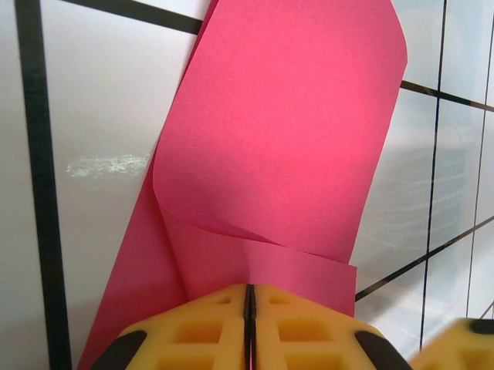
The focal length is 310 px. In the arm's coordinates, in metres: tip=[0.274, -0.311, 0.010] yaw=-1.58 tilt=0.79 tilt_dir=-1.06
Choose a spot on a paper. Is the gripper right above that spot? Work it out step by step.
Paper: pixel (256, 186)
Going straight down, the gripper lands at: (243, 294)
Gap right in the picture ≈ 0.004 m
Gap up in the picture ≈ 0.033 m
Picture right, in the arm's axes = (cos(yaw), sin(yaw)) = (cos(-1.58), sin(-1.58)) = (-0.009, -1.000)
Picture up, in the arm's axes = (-sin(yaw), cos(yaw)) = (1.000, -0.009)
Move = gap right · picture right + gap up · picture up = 0.004 · (-0.009, -1.000) + 0.033 · (1.000, -0.009) = (0.033, -0.004) m
Target = tip + move = (0.274, -0.311) + (0.033, -0.004) = (0.307, -0.315) m
Length of the move = √(0.033² + (-0.004)²) = 0.033 m
Lined up (within 0.02 m)? 0.033 ≥ 0.02, so no
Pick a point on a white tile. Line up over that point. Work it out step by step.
White tile: pixel (391, 238)
Going straight down, the gripper lands at: (243, 294)
Gap right in the picture ≈ 0.099 m
Gap up in the picture ≈ 0.000 m
Picture right, in the arm's axes = (cos(yaw), sin(yaw)) = (cos(-1.58), sin(-1.58)) = (-0.009, -1.000)
Picture up, in the arm's axes = (-sin(yaw), cos(yaw)) = (1.000, -0.009)
Move = gap right · picture right + gap up · picture up = 0.099 · (-0.009, -1.000) + 0.000 · (1.000, -0.009) = (-0.001, -0.099) m
Target = tip + move = (0.274, -0.311) + (-0.001, -0.099) = (0.273, -0.410) m
Length of the move = √((-0.001)² + (-0.099)²) = 0.099 m
Lined up before the move (within 0.02 m)? 0.099 ≥ 0.02, so no
